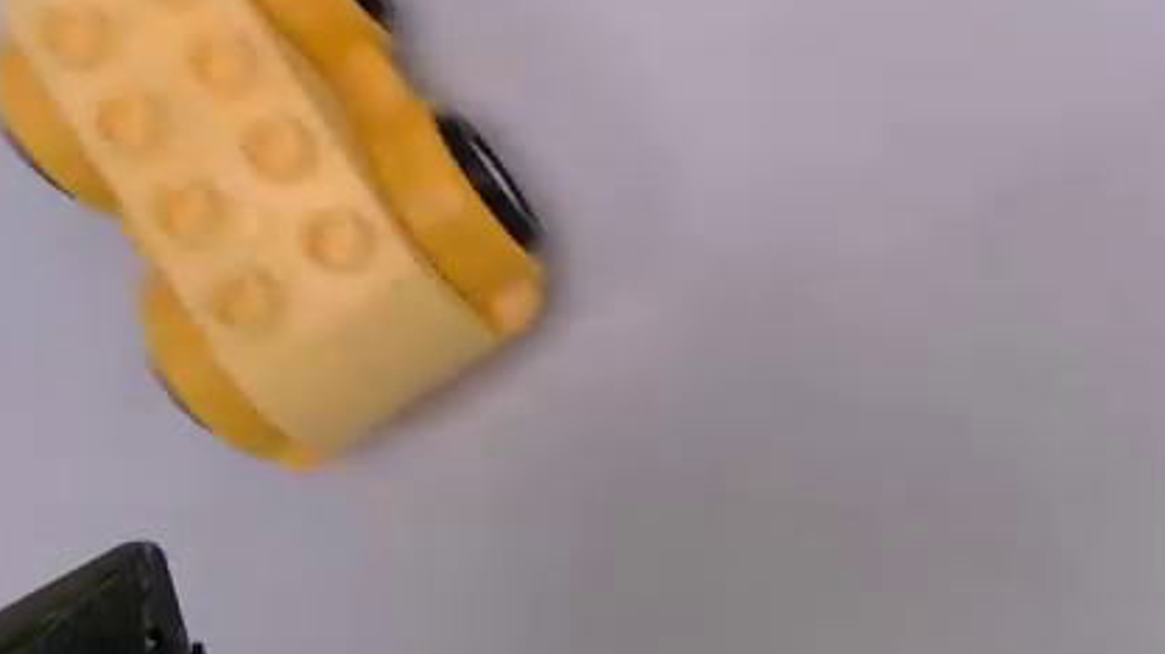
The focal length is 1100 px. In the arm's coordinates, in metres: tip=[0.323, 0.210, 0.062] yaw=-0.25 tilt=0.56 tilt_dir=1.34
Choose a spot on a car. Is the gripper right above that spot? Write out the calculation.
Car: at (191, 71)
Where the gripper would land: (723, 463)
Error right in the picture ≈ -0.078 m
Error up in the picture ≈ 0.062 m
Picture right, in the arm's axes = (cos(yaw), sin(yaw)) = (cos(-0.25), sin(-0.25)) = (0.969, -0.247)
Picture up, in the arm's axes = (-sin(yaw), cos(yaw)) = (0.247, 0.969)
Move = error right * picture right + error up * picture up = -0.078 * (0.969, -0.247) + 0.062 * (0.247, 0.969) = (-0.060, 0.079) m
Goal = tip + move = (0.323, 0.210) + (-0.060, 0.079) = (0.263, 0.289) m
Distance to move = sqrt((-0.060)^2 + 0.079^2) = 0.099 m
Lined up (within 0.02 m)? 0.099 >= 0.02, so no
